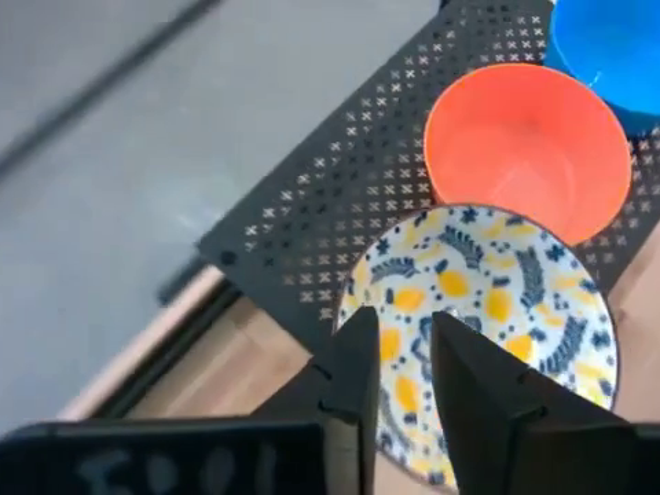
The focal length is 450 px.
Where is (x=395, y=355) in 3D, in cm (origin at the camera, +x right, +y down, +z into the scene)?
(3.2, 5.3, 21.7)

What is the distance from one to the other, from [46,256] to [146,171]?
1.248ft

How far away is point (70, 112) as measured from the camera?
1.548 meters

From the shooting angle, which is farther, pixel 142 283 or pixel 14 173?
pixel 14 173

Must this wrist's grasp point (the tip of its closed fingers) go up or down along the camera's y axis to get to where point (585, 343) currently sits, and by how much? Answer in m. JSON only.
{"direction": "down", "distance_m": 0.022}

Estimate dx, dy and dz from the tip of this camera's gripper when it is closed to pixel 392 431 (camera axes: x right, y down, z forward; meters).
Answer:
(0.006, 0.056, 0.073)

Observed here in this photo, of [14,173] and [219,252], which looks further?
[14,173]

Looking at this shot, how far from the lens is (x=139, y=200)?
1421 mm

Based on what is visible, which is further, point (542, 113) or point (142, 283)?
point (142, 283)

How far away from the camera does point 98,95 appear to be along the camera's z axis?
1559 mm

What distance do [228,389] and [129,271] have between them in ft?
3.526

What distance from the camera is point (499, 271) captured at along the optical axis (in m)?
0.215

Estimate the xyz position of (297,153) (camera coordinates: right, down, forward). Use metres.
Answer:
(-0.021, -0.063, 0.303)

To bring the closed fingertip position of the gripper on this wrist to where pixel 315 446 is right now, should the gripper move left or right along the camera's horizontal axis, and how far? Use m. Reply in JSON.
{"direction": "left", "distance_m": 0.021}

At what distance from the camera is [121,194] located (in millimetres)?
1432

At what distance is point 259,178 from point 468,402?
1381 mm

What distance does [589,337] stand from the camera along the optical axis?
18.3cm

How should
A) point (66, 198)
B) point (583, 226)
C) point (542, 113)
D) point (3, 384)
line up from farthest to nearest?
1. point (66, 198)
2. point (3, 384)
3. point (542, 113)
4. point (583, 226)

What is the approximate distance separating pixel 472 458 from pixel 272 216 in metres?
0.232

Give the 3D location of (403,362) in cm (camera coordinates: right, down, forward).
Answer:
(3.7, 5.7, 21.6)

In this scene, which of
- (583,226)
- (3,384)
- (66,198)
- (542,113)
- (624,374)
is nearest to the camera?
(583,226)

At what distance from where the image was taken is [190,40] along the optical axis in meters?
1.607

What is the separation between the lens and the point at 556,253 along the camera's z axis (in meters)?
0.190

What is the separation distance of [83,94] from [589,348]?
1.762m

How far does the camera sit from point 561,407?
0.195 feet

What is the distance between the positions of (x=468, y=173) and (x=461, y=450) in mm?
232

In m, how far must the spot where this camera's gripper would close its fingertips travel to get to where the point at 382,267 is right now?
0.097
